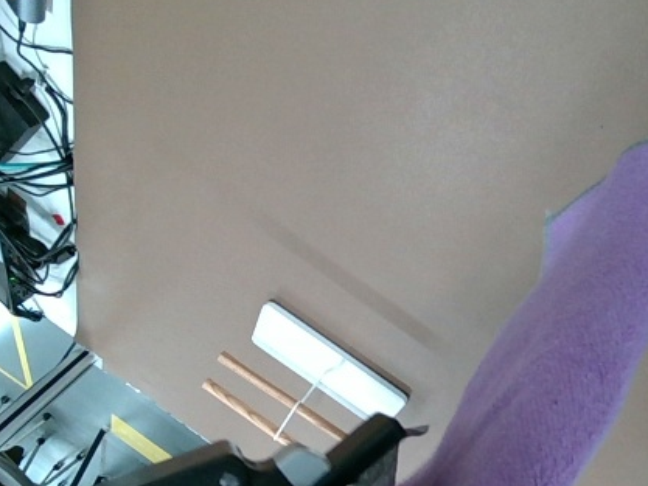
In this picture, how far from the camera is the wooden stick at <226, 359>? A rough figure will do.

0.82 m

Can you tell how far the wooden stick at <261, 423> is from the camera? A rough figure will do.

0.85 m

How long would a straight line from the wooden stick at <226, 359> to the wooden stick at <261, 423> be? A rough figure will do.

0.10 m

